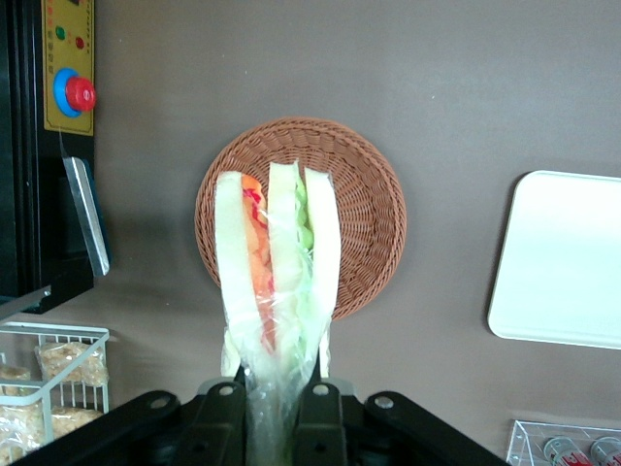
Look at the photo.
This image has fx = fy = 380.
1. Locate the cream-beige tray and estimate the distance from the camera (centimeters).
(563, 261), 57.2cm
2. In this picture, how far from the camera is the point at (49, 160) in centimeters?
45.1cm
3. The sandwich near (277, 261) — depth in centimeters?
14.6cm
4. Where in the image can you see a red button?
(74, 91)
